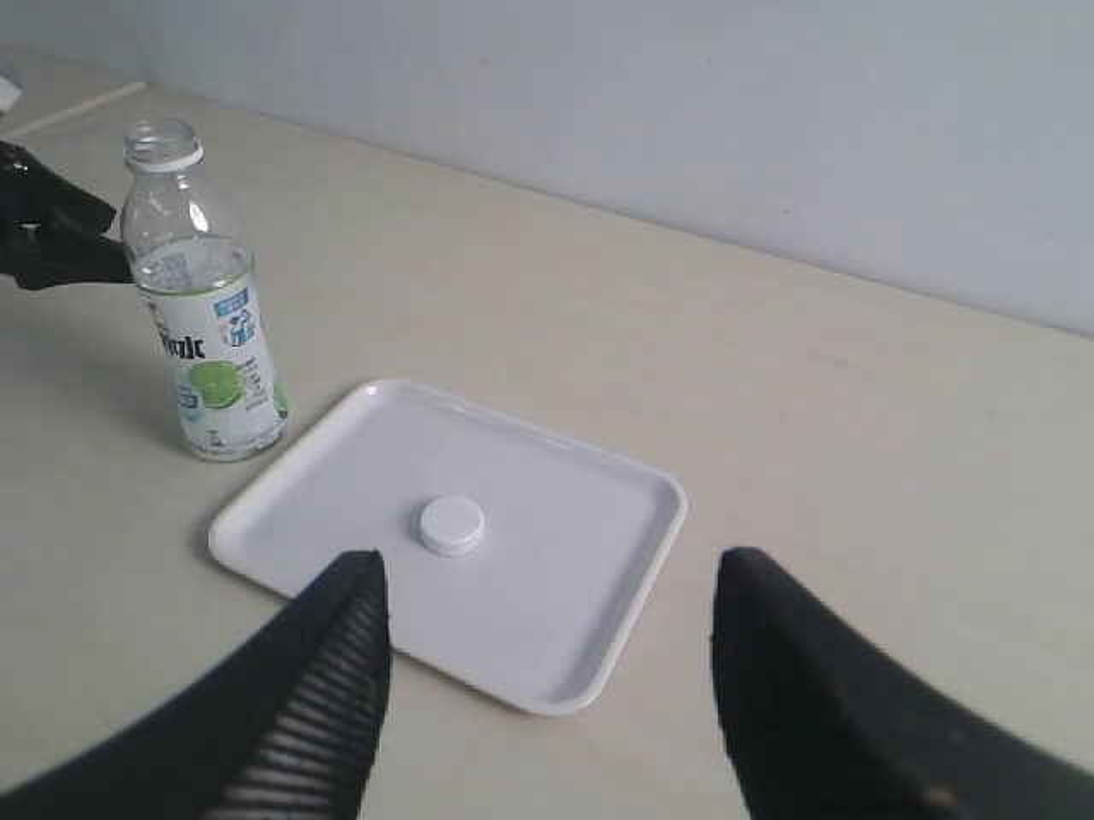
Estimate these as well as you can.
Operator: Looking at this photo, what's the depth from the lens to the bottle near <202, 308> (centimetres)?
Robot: 48.8 centimetres
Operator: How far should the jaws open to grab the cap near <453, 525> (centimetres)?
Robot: 4.3 centimetres
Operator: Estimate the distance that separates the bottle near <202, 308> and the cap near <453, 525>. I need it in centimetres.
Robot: 19.7 centimetres
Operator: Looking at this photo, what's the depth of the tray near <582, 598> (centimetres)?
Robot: 50.7 centimetres
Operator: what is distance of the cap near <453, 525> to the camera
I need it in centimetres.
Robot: 52.7 centimetres
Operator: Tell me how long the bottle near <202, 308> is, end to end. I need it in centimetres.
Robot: 22.2 centimetres
